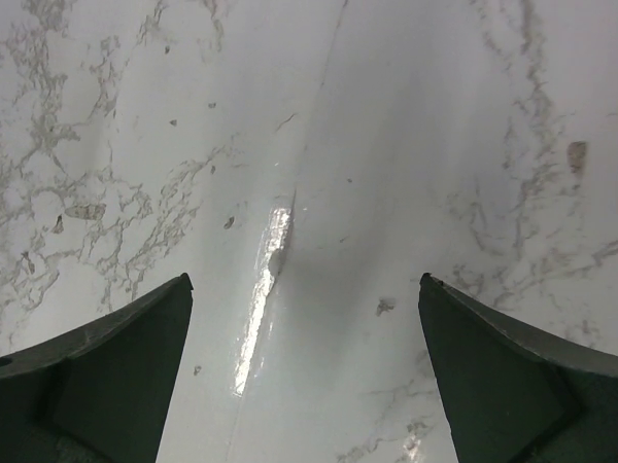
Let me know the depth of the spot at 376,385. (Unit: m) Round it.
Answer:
~0.19m.
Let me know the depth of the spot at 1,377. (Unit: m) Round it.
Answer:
~0.06m.
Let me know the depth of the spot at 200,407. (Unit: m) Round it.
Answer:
~0.21m.
